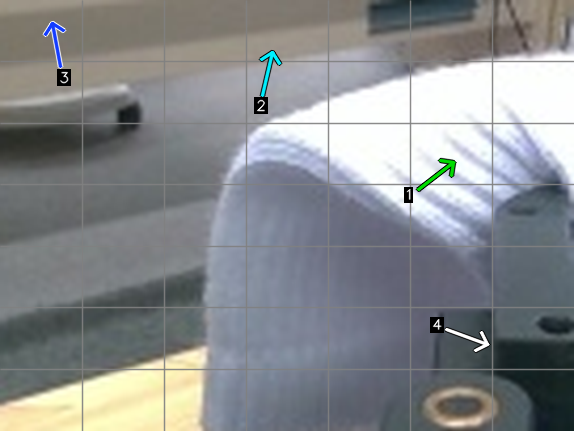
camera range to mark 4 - 0.085 m
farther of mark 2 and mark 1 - Mark 2
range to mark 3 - 1.442 m
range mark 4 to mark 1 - 0.042 m
